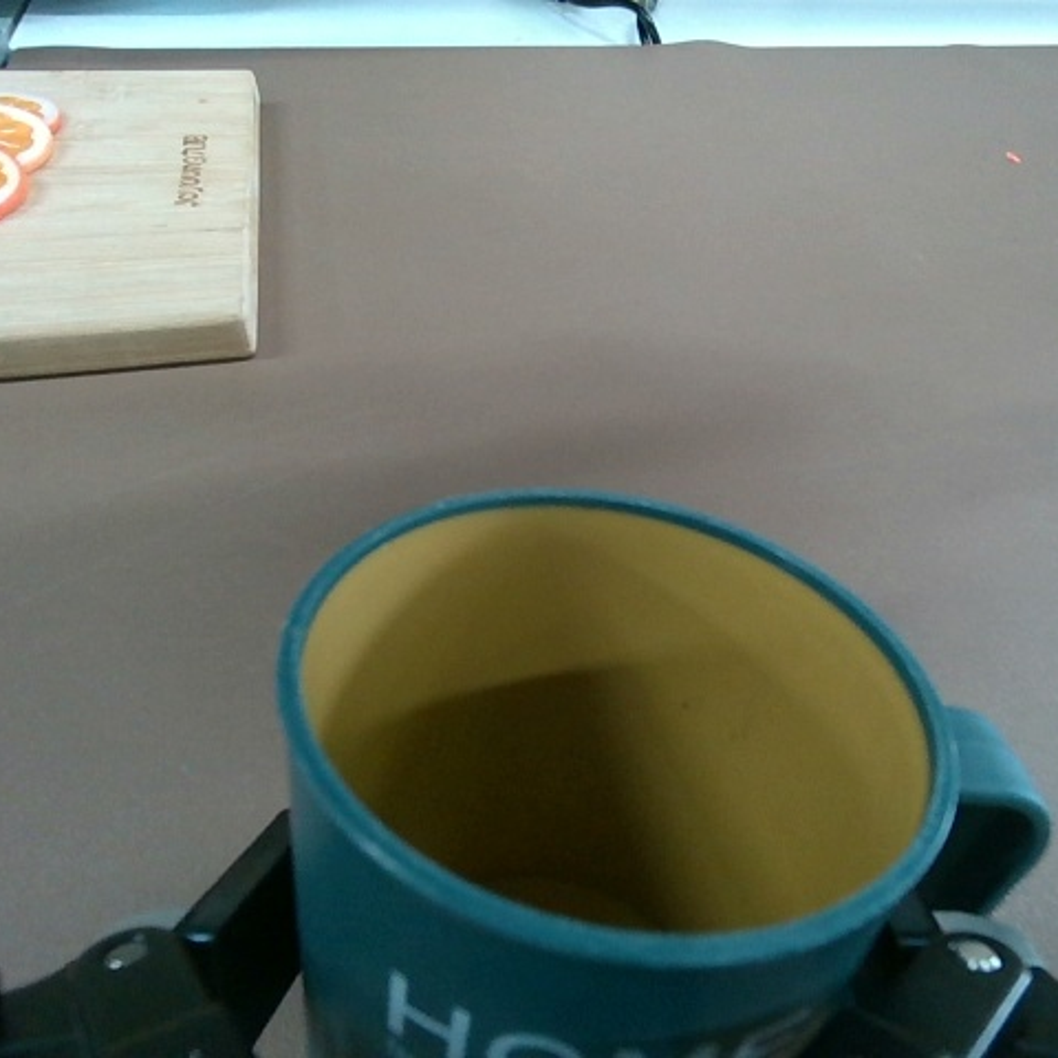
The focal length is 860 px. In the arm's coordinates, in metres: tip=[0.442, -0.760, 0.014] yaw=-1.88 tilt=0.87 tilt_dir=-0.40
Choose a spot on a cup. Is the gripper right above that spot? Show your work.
Cup: at (607, 730)
Spot straight below the gripper: (579, 861)
Error right in the picture ≈ 0.003 m
Error up in the picture ≈ 0.009 m
Picture right, in the arm's axes = (cos(yaw), sin(yaw)) = (cos(-1.88), sin(-1.88)) = (-0.304, -0.953)
Picture up, in the arm's axes = (-sin(yaw), cos(yaw)) = (0.953, -0.304)
Move = error right * picture right + error up * picture up = 0.003 * (-0.304, -0.953) + 0.009 * (0.953, -0.304) = (0.008, -0.006) m
Goal = tip + move = (0.442, -0.760) + (0.008, -0.006) = (0.450, -0.766) m
Distance to move = sqrt(0.008^2 + (-0.006)^2) = 0.010 m
Lined up (within 0.02 m)? 0.010 < 0.02, so yes
